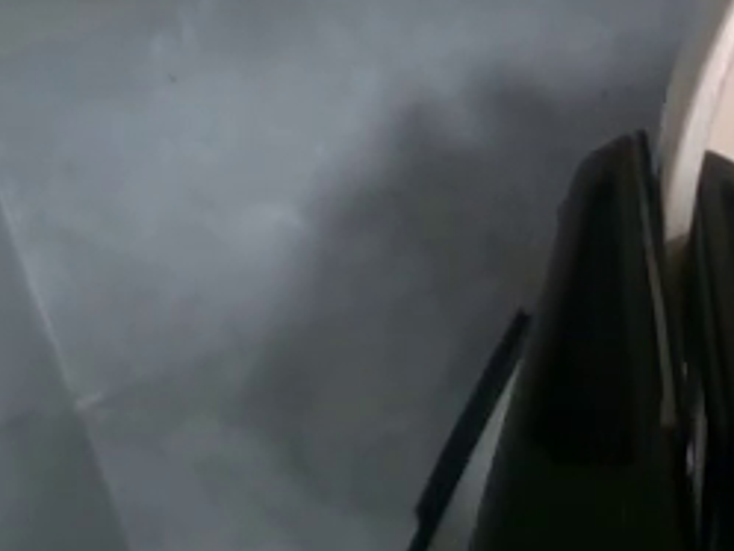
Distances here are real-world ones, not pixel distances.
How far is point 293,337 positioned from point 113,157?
0.576 ft

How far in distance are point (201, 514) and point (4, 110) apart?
0.313 metres

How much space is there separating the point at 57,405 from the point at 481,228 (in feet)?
1.033

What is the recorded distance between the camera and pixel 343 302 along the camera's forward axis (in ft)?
2.339

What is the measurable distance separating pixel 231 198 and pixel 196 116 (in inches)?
2.45

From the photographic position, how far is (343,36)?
0.696 metres

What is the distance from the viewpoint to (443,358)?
2.327 ft

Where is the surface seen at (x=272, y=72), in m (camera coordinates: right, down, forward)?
(-0.063, -0.144, 0.704)

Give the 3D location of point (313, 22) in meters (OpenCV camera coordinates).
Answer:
(-0.035, -0.179, 0.698)

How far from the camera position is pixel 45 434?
2.334ft

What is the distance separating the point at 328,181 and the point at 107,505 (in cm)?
27.5

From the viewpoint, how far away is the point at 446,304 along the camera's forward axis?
0.705 m

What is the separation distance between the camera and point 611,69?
0.674 metres

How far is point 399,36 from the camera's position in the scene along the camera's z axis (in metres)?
0.691

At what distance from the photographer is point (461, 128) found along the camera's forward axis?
0.691 metres

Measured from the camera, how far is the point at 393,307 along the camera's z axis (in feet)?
2.327

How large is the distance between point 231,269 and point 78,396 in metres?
0.138

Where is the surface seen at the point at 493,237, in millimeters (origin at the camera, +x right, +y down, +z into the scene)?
(93, -27, 695)
